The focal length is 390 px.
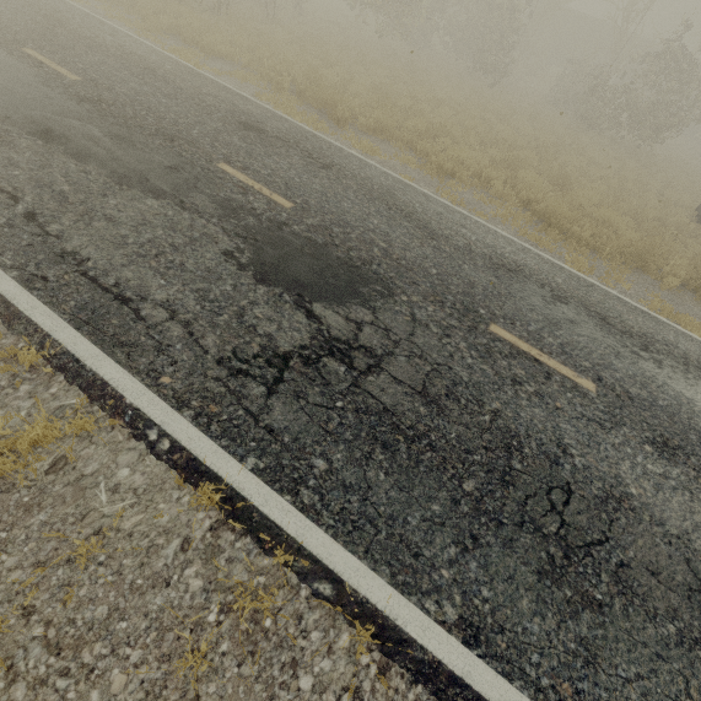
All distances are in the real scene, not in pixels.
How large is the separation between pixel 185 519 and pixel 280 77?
38.5 feet

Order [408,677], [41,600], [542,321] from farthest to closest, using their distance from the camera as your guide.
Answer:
[542,321]
[408,677]
[41,600]

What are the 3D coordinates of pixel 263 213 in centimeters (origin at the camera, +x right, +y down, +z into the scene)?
(-128, -203, 568)

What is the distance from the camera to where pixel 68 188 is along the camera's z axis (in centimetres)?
485

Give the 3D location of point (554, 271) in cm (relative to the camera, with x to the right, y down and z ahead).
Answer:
(386, -150, 737)

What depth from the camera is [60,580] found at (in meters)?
2.56

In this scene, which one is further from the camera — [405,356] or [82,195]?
[82,195]

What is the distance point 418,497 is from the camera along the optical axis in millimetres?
3415

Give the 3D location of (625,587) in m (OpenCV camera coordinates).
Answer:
(2.31, 1.98, 3.39)

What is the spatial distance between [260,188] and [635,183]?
1529cm

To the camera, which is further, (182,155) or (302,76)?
(302,76)

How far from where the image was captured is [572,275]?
7551mm

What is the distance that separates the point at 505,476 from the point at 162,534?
296cm

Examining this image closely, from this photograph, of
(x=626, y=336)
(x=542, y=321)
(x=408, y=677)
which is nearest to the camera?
(x=408, y=677)

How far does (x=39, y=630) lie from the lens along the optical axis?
7.82 ft

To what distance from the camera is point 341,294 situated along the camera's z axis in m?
4.92

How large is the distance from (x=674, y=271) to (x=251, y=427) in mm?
10526

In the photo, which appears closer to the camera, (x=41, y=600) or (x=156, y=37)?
(x=41, y=600)

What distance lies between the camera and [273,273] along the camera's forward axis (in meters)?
4.82

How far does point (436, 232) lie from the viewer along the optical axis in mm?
6960

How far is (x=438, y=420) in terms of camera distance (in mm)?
4015

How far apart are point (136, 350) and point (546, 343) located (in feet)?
16.6

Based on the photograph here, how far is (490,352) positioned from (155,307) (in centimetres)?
391
